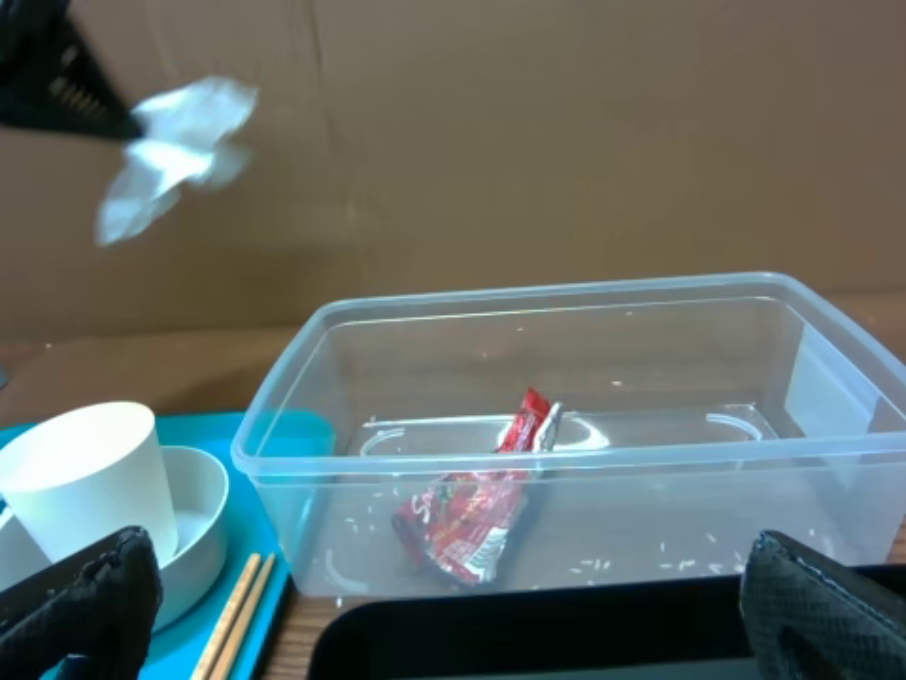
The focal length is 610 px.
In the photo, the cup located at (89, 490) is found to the left of the gripper.
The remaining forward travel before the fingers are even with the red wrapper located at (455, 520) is 15.5cm.
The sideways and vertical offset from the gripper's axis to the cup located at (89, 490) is 17.1cm to the left and 11.4cm down.
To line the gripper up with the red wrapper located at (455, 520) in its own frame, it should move 0.3cm to the right and 12.7cm down.
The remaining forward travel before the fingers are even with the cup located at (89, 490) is 15.9cm.
